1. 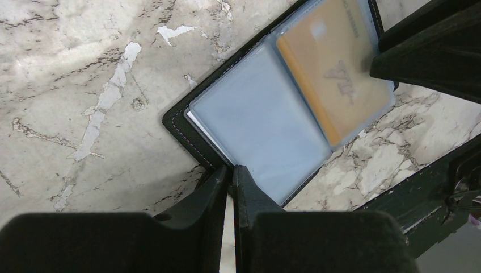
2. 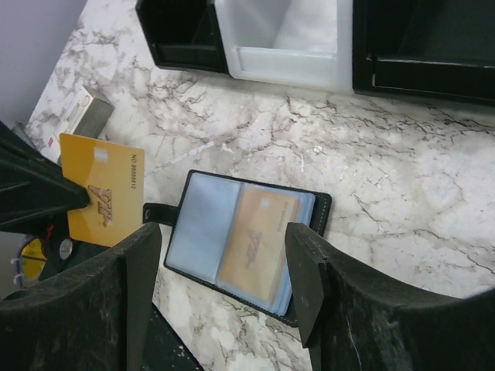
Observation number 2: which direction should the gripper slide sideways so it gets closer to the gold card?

Left.

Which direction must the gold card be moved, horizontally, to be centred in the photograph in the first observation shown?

Left.

